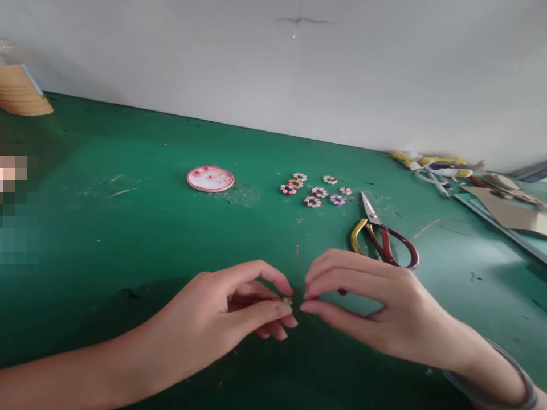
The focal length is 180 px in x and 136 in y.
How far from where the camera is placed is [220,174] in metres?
0.302

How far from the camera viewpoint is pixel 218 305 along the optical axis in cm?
12.2

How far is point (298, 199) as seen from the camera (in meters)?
0.318

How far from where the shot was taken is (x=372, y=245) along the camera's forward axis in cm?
28.9

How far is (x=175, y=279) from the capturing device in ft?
0.574

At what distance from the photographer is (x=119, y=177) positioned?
0.809ft

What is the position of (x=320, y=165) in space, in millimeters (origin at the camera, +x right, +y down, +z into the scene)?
(110, -126, 431)

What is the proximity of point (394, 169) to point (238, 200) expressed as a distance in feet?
1.566

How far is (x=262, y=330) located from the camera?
5.81 inches

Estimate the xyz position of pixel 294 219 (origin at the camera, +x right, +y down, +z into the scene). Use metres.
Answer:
(0.032, 0.031, 0.282)

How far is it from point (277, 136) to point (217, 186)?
0.299m

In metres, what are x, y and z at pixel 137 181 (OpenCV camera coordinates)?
(-0.206, -0.048, 0.250)

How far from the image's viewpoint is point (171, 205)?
0.774 feet

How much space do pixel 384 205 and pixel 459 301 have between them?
21.4cm

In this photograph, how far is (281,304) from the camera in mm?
144

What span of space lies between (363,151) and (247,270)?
590 mm

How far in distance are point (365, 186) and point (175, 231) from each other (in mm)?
397

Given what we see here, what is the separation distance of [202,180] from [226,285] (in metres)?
0.219
